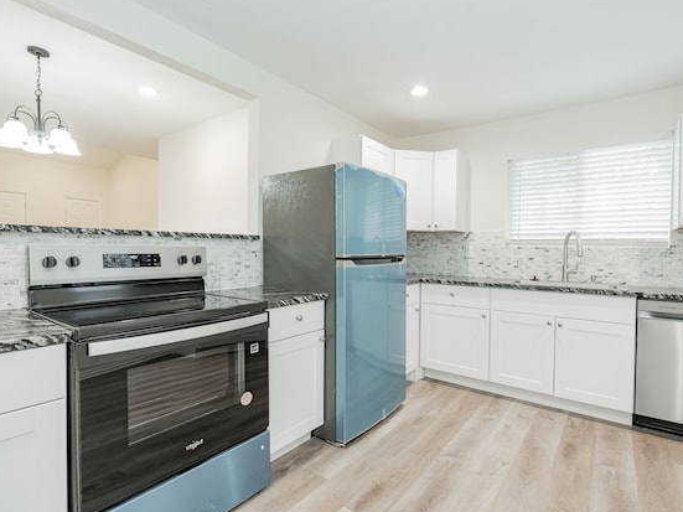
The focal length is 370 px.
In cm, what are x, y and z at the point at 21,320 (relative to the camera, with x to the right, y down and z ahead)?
(-113, 23, 139)

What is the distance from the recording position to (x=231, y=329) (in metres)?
1.60

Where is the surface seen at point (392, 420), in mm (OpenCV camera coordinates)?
(347, 1116, 2517)

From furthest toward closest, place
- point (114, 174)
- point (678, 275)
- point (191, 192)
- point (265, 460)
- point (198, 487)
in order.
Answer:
point (114, 174) → point (191, 192) → point (678, 275) → point (265, 460) → point (198, 487)

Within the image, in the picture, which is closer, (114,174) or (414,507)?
(414,507)

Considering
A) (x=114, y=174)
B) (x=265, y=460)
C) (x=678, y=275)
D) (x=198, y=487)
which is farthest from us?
(x=114, y=174)

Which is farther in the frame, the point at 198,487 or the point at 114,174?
the point at 114,174

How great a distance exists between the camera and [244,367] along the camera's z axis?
1671mm

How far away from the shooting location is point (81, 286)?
1.71m

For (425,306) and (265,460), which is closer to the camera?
(265,460)

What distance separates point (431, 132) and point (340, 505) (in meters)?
3.37

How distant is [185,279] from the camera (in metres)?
2.11

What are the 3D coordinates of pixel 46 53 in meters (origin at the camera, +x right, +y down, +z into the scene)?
(-1.92, -1.32, 2.56)

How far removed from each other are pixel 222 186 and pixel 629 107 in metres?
3.49

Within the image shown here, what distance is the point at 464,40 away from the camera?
7.03ft

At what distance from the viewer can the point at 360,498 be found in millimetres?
1727

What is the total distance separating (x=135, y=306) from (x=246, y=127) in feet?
7.59

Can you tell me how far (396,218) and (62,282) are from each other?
182cm

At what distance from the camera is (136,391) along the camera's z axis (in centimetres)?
132

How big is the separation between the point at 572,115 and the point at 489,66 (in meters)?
1.16

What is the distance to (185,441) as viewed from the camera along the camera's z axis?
145 centimetres

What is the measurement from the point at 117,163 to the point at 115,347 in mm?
6329

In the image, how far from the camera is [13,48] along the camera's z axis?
2.54 m
